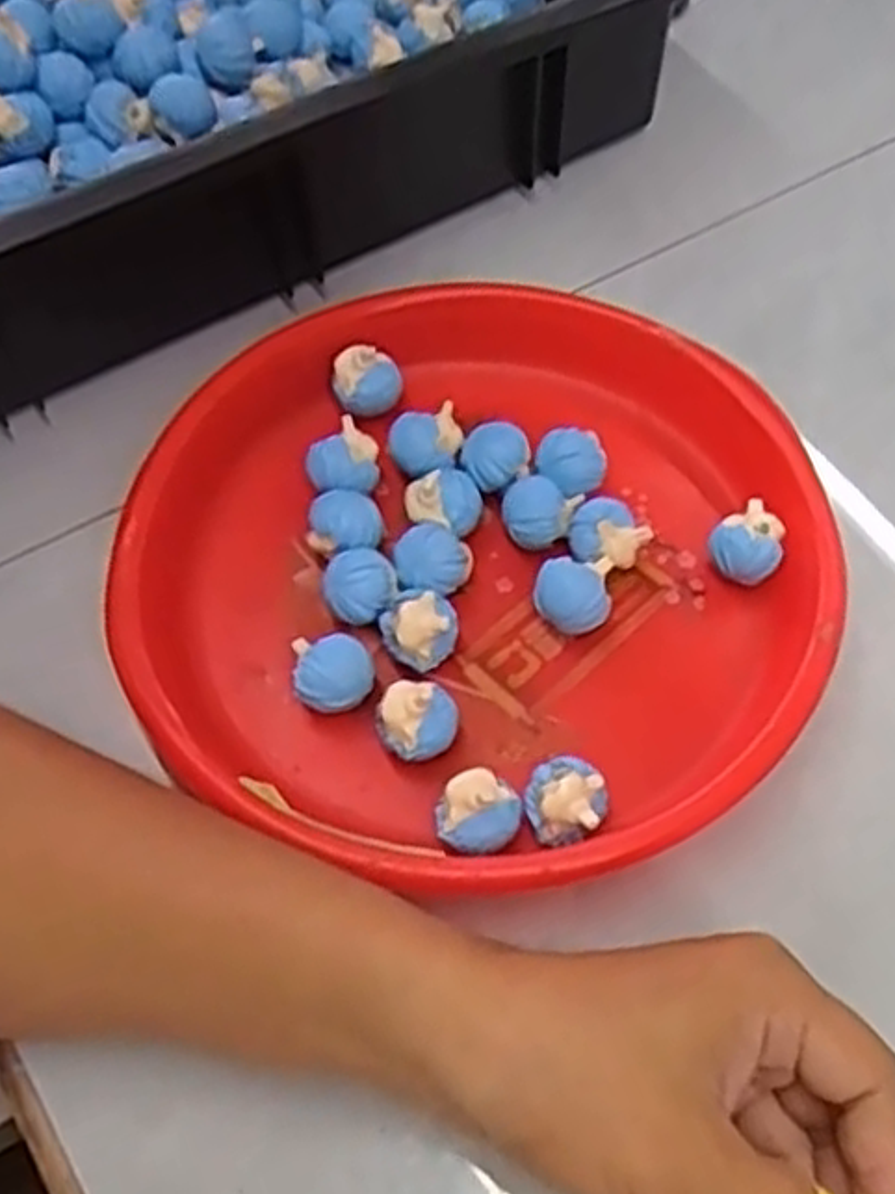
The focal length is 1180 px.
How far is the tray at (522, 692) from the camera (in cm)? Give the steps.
Endpoints: (103, 588), (847, 588)
True size ≈ 28.1 cm
Size in pixels = 847 - 103 = 744 px
Depth = focal length * true size / size in pixels = 1180 * 28.1 / 744 = 44.6 cm
